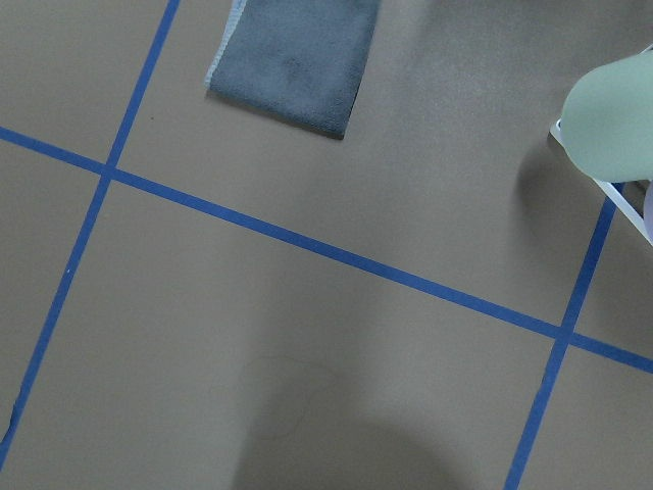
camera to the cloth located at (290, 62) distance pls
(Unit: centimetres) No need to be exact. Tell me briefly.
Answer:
39 centimetres.
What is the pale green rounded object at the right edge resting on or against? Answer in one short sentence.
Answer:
It is on a white rack-like object.
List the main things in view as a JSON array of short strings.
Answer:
["folded cloth", "pale green rounded object", "white rack-like object", "grey surface with blue lines"]
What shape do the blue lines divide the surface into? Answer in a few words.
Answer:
four-sided, rectangular sections
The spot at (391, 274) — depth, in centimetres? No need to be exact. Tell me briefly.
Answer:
Estimated at 38 centimetres.
